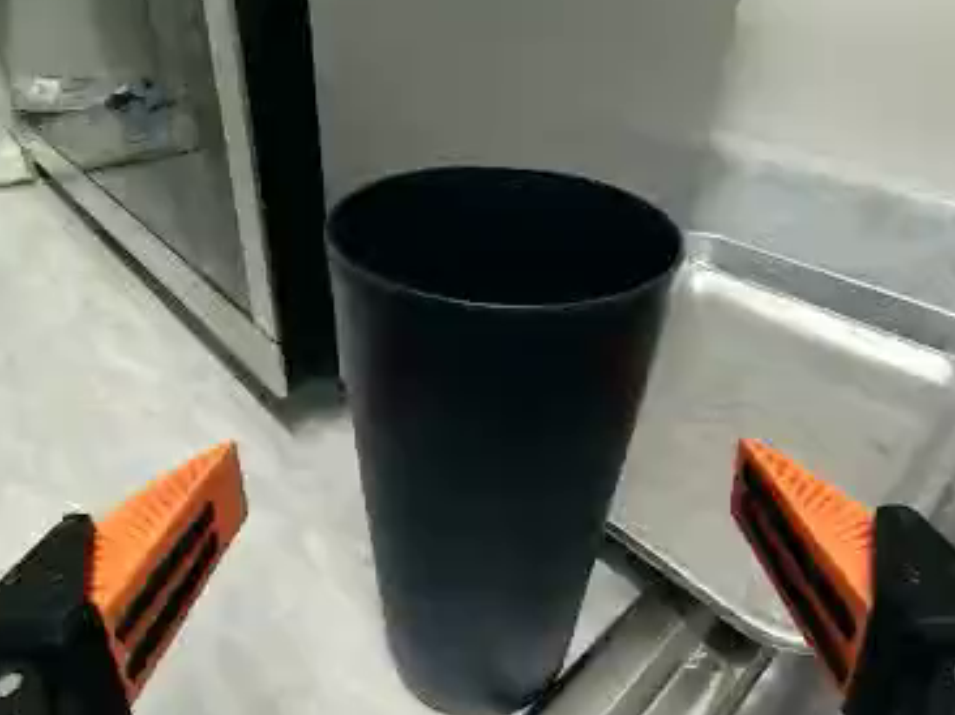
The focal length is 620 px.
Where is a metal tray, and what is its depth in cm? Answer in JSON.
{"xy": [872, 384], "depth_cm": 38.2}
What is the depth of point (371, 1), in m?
0.24
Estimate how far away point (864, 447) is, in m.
0.33
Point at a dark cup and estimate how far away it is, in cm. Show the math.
Location: (525, 285)
Edge pixels: (394, 652), (522, 170)
Size in the image = sqrt((522 - 394)**2 + (652 - 170)**2) = 499 px
Real size ~ 16.2 cm
Distance from the camera = focal length * real size / size in the image = 620 * 16.2 / 499 = 20.1 cm
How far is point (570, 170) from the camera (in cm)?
37.9
